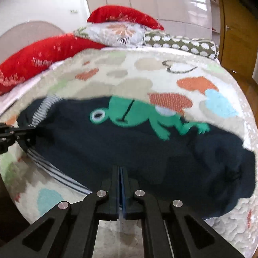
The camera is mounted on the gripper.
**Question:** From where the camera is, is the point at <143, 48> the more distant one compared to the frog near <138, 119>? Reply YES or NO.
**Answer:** YES.

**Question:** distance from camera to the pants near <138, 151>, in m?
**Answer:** About 0.149 m.

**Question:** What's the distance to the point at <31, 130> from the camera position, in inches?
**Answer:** About 6.3 in.

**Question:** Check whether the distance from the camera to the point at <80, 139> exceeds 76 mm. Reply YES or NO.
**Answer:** YES.

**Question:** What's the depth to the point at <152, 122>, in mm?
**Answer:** About 173 mm.

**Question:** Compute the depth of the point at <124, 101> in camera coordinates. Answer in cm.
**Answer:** About 20.6 cm.

